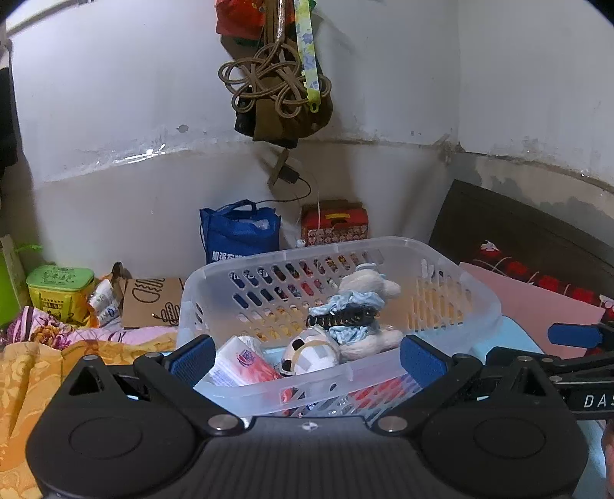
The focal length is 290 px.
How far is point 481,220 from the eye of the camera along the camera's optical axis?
1.053 metres

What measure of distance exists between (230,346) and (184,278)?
0.886 metres

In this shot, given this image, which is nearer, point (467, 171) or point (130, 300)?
point (130, 300)

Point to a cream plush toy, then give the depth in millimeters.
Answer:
[368, 284], 282 millimeters

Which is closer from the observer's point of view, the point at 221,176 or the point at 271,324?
the point at 271,324

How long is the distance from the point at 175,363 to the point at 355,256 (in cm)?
28.4

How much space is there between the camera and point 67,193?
71.3cm

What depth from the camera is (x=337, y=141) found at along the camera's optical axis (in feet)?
3.288

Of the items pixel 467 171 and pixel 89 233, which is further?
pixel 467 171

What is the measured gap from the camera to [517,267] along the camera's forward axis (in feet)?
2.716

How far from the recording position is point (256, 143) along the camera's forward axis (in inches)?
35.72

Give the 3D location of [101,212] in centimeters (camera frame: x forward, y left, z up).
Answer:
(79.8, 72.3, 21.5)

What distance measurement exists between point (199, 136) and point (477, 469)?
3.323 ft

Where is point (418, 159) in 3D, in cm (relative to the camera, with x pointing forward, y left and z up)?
(114.7, -49.6, 51.4)

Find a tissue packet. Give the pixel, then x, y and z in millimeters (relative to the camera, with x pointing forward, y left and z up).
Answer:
(242, 361), at (225, 54, -73)

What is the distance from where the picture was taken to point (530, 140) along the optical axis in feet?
2.572

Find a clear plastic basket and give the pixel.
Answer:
[338, 265]

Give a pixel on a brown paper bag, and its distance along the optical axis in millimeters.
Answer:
[152, 303], 924 millimeters

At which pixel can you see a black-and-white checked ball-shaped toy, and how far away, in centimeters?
(311,349), 26.6 centimeters

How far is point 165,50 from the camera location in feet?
2.101

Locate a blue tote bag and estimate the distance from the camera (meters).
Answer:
(240, 230), 0.880 meters

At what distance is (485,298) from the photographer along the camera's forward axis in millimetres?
243

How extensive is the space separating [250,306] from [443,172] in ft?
4.140
